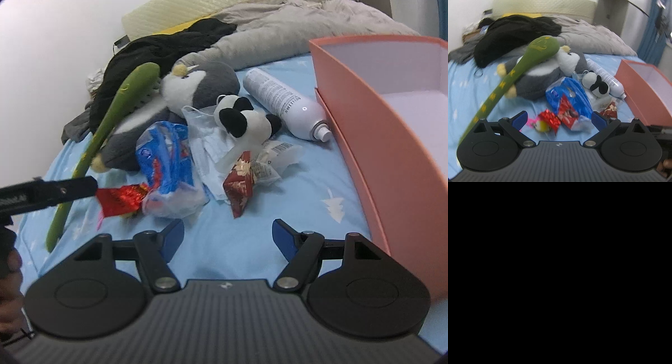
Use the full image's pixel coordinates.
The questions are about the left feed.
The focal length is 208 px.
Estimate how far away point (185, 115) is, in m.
0.304
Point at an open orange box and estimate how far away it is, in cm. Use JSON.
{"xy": [364, 112], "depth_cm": 14.0}
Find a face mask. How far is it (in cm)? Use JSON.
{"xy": [206, 140], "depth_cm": 33.1}
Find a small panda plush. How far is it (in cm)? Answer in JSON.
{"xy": [241, 118], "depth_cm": 25.5}
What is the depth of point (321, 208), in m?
0.201
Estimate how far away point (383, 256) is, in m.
0.060
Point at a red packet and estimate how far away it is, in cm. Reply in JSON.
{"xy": [239, 185], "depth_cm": 21.8}
